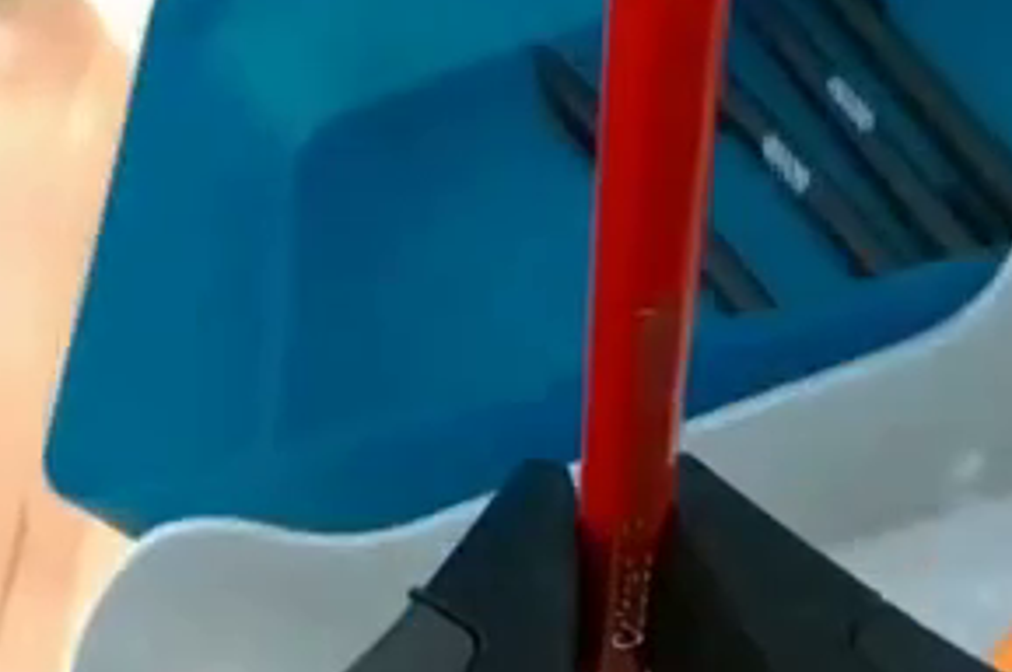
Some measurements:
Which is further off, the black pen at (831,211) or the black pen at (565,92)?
The black pen at (565,92)
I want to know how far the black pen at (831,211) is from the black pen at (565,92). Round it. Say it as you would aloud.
Nine centimetres
